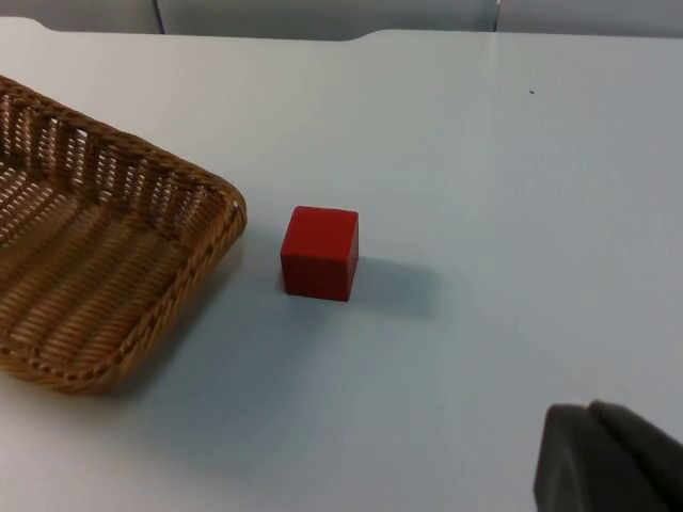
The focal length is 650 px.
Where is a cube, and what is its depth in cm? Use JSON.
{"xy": [320, 252], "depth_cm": 46.1}
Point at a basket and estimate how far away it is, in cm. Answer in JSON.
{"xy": [160, 309], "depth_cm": 44.1}
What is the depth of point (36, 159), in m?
0.553
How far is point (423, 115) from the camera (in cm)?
64.5
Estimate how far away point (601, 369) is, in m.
0.453
